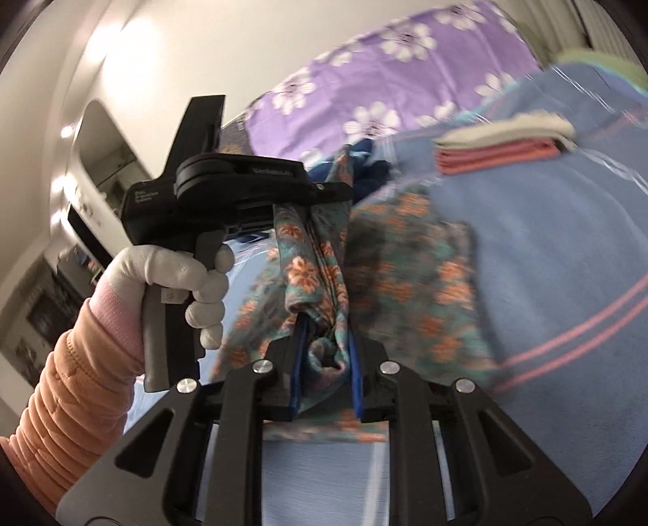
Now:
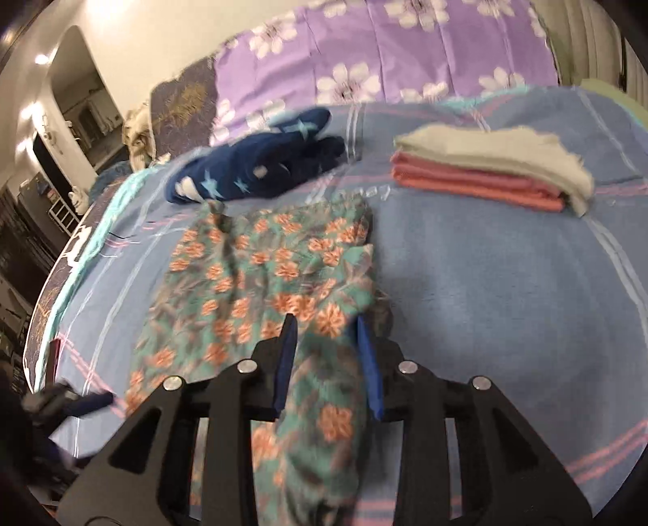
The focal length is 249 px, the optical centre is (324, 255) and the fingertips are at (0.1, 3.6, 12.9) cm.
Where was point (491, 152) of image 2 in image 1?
[500, 130]
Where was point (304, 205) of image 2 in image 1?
[380, 201]
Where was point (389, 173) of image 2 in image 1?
[434, 172]
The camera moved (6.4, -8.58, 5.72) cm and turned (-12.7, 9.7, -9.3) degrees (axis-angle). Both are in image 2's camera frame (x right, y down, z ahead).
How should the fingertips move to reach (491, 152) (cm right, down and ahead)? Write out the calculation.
Match in image 1: (500, 130)
Lens distortion: too large to triangulate
Estimated depth: about 19.1 cm
Right of the camera: about 16.7 cm
Down from the camera: about -10.3 cm
From the fingertips = (right, down, depth) - fingertips = (16.7, -10.3, 19.1) - (0.1, 3.6, 12.9) = (16.6, -13.9, 6.2) cm
Would closing now pinch that exact spot? no
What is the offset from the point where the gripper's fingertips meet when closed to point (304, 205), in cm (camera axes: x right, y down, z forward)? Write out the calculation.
Match in image 1: (380, 201)
Lens distortion: small
Without the rotation = (380, 201) rotated by (12.7, -9.7, 9.3) degrees = (352, 149)
Parallax in y = 149 - 205 = -56 px
Pixels from centre = 149 - 255 = -106 px
Depth = (focal length * move down - pixels from centre * move ahead) / parallax = (249 * (-8.58) - (-106) * 5.72) / (-56) = (-2136.42 - (-606.32)) / (-56) = -1530.1 / (-56) = 27.3 cm
Right of the camera: about -2.3 cm
Down from the camera: about -5.6 cm
From the fingertips = (right, down, depth) - fingertips = (-2.3, -5.6, 27.3) - (0.1, 3.6, 12.9) = (-2.4, -9.2, 14.4) cm
Would closing now pinch that exact spot? no
